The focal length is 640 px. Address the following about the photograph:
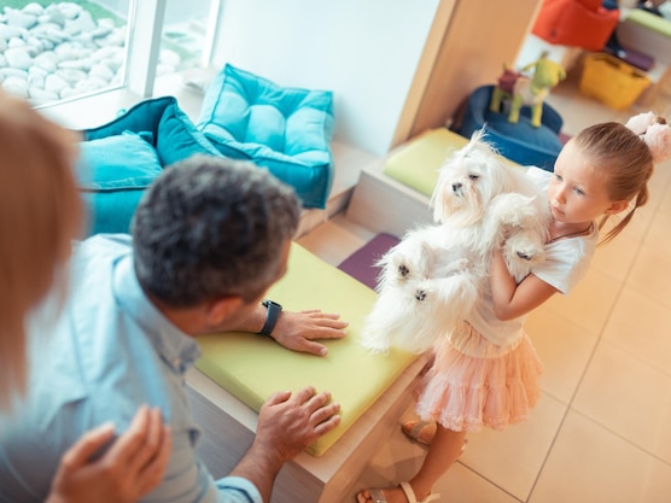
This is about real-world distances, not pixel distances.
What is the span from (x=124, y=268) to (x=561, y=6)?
4.40 meters

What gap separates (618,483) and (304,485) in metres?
1.28

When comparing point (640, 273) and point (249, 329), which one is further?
point (640, 273)

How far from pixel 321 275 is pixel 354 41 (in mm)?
1255

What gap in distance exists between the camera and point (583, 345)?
2.72 meters

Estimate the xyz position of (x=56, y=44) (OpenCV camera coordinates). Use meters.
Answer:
(-1.01, -0.75, 2.31)

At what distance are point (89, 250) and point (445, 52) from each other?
2171 mm

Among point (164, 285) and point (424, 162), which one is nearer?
point (164, 285)

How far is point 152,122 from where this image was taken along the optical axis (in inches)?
75.7

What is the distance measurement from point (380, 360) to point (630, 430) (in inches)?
50.2

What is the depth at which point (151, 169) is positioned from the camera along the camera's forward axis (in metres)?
1.68

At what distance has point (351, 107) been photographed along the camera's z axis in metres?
2.83

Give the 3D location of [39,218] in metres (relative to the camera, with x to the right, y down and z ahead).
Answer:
(-0.32, -0.04, 0.68)

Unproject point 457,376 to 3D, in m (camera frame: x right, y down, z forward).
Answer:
(0.32, 0.32, 1.66)

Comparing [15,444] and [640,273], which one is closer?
[15,444]

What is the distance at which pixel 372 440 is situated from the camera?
5.57ft

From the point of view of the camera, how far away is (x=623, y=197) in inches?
56.7

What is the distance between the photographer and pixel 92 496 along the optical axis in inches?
28.7

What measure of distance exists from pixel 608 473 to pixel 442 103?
1812 mm

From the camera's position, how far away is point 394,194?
8.41ft

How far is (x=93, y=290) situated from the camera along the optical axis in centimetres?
92

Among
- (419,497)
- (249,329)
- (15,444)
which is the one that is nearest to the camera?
(15,444)

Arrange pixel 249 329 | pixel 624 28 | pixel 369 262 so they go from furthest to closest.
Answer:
pixel 624 28, pixel 369 262, pixel 249 329
